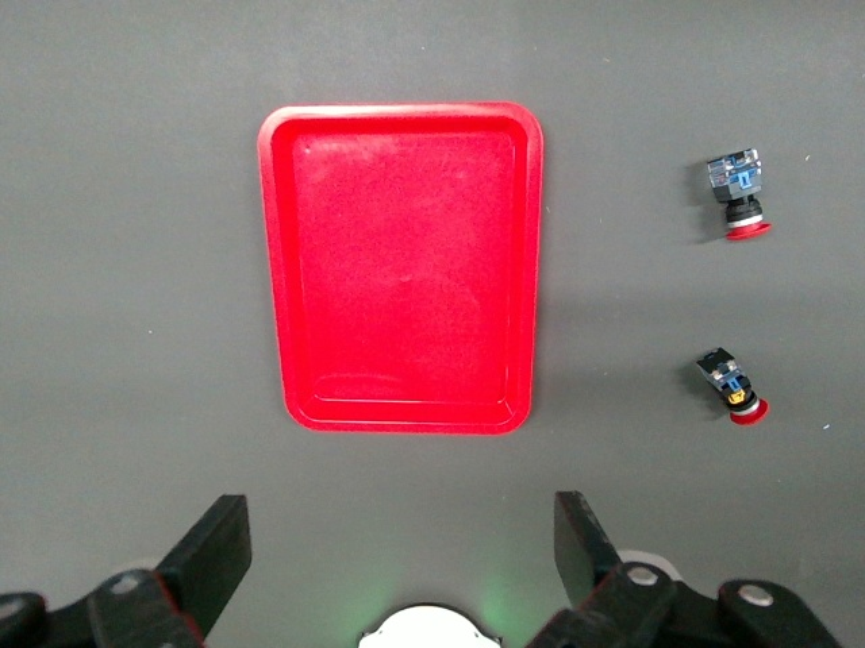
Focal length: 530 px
How far are you from the red tray at <400, 270>? Measure from the fingertips.
Answer:
15.6 inches
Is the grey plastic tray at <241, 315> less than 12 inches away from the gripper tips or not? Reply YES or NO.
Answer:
No grey plastic tray visible
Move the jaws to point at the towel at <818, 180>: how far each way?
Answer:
No towel visible
